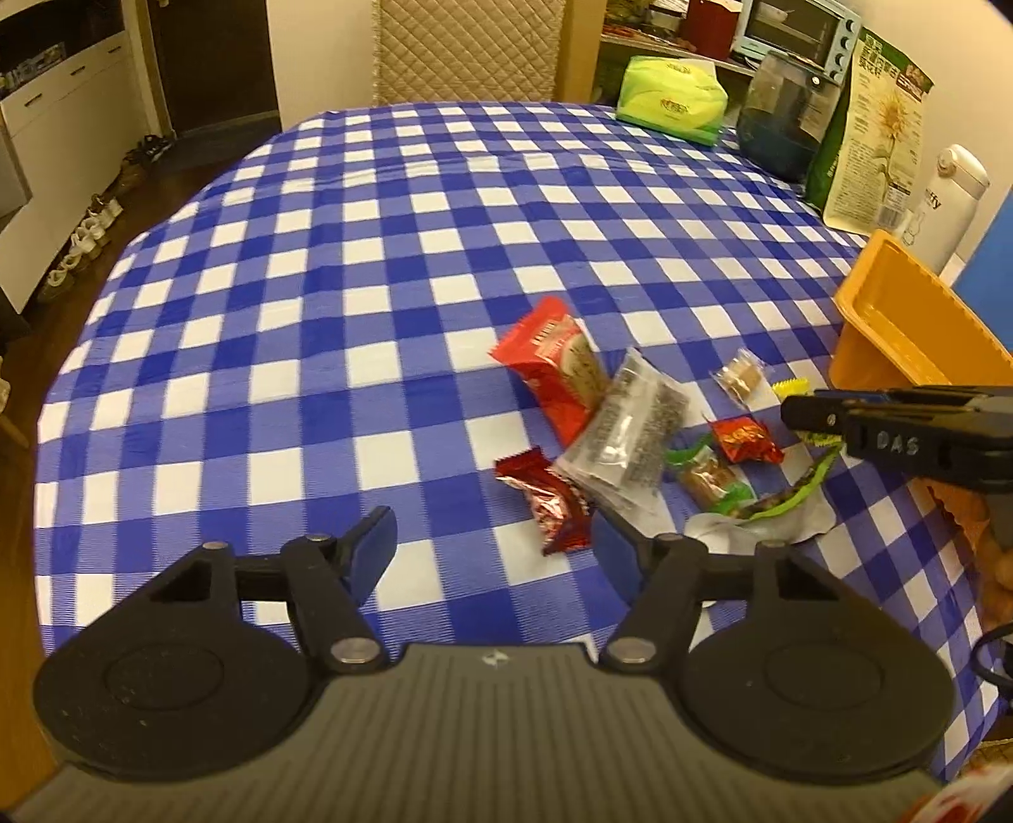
### If a gripper is opened to exactly fit the green tissue pack seen at 670,95 and then used on the red packet seen at 546,347, would the opening be too narrow or too wide?
too wide

### If a scanner read this picture from top to bottom, which of the red packet seen at 546,347 or the green tissue pack seen at 670,95 would get scanned first?
the green tissue pack

### Turning the camera which way, left or right, would fail to move the green tissue pack seen at 670,95 toward the centre of the frame?
left

### Is the statement that the green tissue pack seen at 670,95 outsizes the red packet seen at 546,347 in real life untrue?
no

